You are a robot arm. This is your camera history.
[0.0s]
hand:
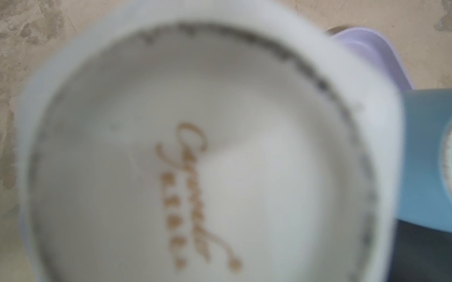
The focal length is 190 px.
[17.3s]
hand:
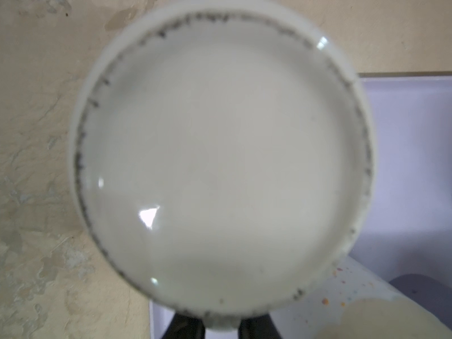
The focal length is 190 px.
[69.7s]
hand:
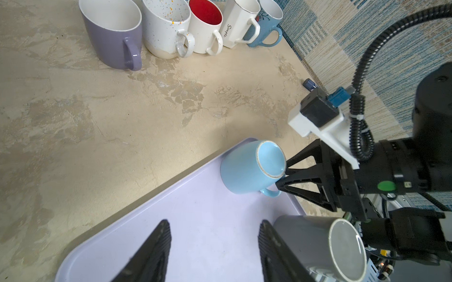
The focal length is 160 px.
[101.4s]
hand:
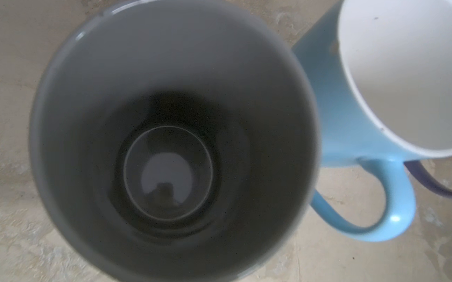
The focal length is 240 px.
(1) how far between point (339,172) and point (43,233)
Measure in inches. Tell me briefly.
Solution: Close to 9.5 in.
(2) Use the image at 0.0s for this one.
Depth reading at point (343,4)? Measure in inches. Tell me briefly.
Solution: Roughly 7.5 in from the viewpoint.
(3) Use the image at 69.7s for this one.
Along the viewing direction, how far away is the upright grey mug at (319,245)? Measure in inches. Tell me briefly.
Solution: Estimated at 9.6 in.
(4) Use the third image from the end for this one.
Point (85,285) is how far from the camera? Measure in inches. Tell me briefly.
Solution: About 6.3 in from the camera.
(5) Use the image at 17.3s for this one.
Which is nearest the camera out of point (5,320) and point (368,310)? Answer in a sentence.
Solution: It's point (368,310).
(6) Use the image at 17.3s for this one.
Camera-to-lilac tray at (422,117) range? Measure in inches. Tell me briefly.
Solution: 6.6 in.
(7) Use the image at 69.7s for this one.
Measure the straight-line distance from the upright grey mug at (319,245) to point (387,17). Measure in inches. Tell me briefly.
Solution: 23.9 in or so.
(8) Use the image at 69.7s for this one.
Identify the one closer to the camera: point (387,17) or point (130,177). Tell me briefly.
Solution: Point (130,177).
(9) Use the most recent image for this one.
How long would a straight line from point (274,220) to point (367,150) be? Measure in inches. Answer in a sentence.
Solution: The distance is about 2.8 in.
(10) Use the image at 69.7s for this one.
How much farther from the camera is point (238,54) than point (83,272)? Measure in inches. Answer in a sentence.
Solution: It's 11.1 in farther away.
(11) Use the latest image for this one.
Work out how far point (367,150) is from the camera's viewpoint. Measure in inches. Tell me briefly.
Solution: Maybe 4.7 in.
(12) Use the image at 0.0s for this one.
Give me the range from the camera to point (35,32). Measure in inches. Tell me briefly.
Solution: Around 7.3 in.
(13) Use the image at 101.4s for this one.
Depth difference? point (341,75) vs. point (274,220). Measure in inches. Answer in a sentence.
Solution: It's 1.4 in farther away.
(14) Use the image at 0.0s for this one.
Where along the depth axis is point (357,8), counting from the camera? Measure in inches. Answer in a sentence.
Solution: Point (357,8) sits about 7.5 in away.
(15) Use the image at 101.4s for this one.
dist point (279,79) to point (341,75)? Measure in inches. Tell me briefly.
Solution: Roughly 1.6 in in a straight line.
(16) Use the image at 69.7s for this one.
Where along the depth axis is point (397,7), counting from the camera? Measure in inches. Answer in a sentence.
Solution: The camera is 17.9 in from point (397,7).
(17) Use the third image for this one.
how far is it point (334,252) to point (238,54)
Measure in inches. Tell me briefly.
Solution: Around 18.6 in, point to point.
